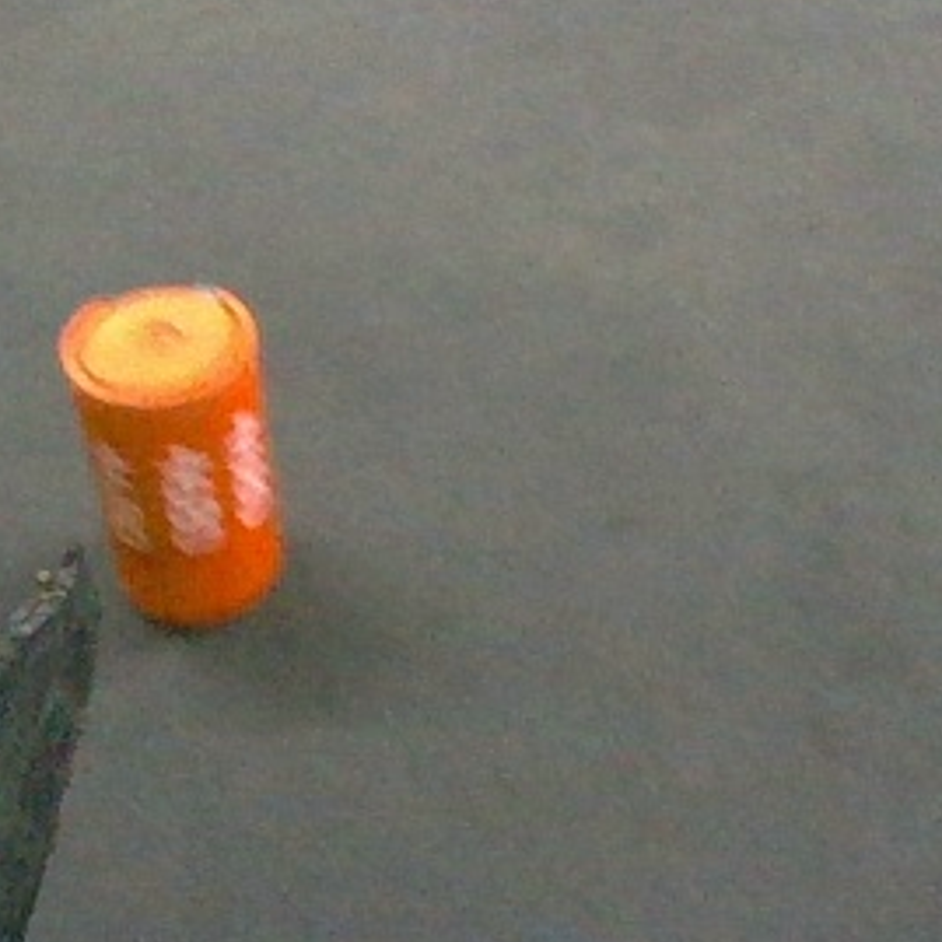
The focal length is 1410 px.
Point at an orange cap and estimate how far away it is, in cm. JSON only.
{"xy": [173, 456], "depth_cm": 32.7}
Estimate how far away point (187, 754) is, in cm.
33.7
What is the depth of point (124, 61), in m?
0.632
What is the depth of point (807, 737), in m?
0.344
